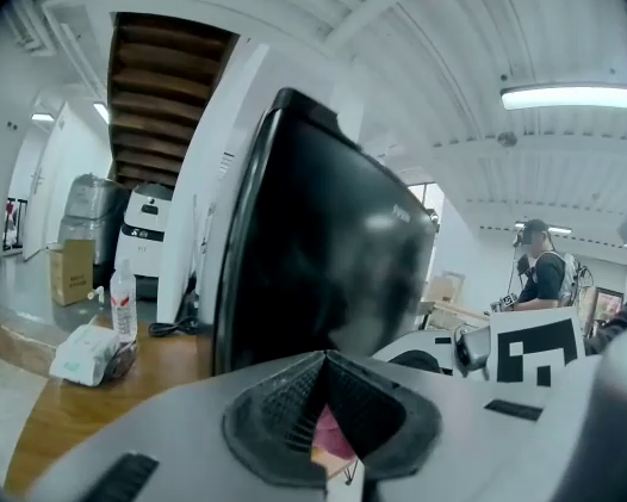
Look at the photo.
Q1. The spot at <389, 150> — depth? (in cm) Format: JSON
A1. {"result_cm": 569.2}

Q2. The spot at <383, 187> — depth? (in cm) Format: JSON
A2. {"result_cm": 24.2}

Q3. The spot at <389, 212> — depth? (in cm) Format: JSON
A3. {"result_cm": 25.7}

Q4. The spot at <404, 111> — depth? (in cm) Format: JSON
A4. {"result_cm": 170.6}

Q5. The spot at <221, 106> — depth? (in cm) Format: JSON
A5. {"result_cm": 103.5}

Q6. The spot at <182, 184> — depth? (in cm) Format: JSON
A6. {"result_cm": 100.5}

